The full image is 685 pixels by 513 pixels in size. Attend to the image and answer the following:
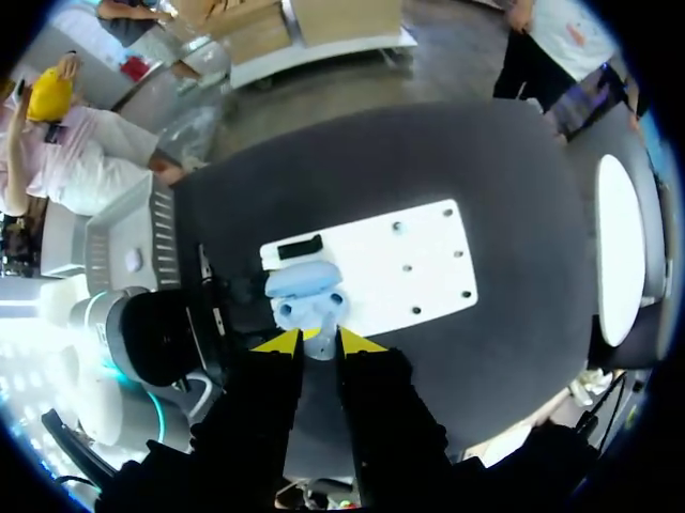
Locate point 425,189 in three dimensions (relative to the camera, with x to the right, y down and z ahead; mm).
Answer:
(139, -87, 301)

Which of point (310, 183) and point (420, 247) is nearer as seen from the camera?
point (420, 247)

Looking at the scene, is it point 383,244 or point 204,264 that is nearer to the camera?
point 204,264

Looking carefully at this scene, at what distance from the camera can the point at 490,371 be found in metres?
0.262

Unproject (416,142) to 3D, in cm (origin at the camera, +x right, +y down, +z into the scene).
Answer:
(13.6, -16.7, 30.7)

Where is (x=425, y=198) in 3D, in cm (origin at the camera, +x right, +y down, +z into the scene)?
(13.8, -7.4, 30.0)

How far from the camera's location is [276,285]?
0.422 feet

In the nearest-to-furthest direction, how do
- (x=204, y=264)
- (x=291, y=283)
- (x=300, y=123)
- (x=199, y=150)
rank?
(x=291, y=283), (x=204, y=264), (x=300, y=123), (x=199, y=150)

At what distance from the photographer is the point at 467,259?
279 millimetres

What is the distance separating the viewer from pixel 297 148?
1.100 feet

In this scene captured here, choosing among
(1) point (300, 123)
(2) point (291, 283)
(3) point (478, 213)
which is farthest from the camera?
(1) point (300, 123)

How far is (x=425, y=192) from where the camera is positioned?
0.301m

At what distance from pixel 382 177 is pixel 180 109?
1855 millimetres

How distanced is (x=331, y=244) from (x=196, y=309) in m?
0.198

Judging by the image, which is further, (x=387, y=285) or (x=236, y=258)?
(x=236, y=258)

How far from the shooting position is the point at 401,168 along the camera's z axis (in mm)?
308

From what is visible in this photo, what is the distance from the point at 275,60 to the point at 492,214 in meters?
1.550

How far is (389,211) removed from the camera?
0.307m

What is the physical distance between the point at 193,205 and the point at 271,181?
0.528 feet

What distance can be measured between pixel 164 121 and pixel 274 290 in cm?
200.4

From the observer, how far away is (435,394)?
27.5 centimetres

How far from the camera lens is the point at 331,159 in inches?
12.81

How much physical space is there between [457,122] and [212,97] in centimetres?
166.7
